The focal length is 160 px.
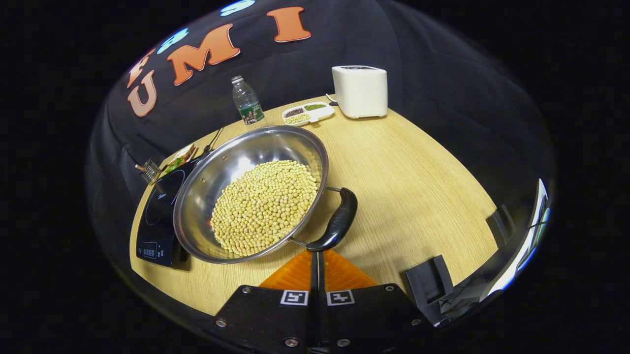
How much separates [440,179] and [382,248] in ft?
0.558

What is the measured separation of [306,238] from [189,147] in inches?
23.96

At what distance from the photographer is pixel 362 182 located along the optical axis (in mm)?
239

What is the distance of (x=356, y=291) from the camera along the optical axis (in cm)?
6.3

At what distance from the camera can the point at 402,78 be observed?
0.525m

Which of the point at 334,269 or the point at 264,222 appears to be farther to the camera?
the point at 264,222

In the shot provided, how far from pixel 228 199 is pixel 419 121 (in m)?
0.868

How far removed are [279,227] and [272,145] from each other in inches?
6.88

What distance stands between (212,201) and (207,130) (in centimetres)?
65.3

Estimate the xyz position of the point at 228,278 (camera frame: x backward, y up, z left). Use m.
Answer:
(-0.156, -0.159, 0.124)

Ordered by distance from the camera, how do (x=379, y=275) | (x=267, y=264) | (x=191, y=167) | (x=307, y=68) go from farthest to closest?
1. (x=307, y=68)
2. (x=191, y=167)
3. (x=267, y=264)
4. (x=379, y=275)

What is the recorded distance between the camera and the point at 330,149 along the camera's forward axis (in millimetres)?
315

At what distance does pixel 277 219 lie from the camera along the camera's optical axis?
0.677ft

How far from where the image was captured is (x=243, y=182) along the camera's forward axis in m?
0.271

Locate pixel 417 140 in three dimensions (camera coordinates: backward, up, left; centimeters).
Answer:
(-28.2, 10.2, -22.5)

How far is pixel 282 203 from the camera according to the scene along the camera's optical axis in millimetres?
221

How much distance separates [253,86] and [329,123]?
0.481m

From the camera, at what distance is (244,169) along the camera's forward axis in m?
0.291

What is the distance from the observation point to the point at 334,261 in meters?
0.110

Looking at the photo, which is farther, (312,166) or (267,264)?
(312,166)

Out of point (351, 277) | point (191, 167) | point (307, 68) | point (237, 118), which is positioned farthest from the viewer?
point (237, 118)

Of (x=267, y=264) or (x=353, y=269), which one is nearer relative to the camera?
(x=353, y=269)

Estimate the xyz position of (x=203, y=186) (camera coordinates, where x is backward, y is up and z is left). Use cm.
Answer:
(-25.1, -1.1, 21.9)
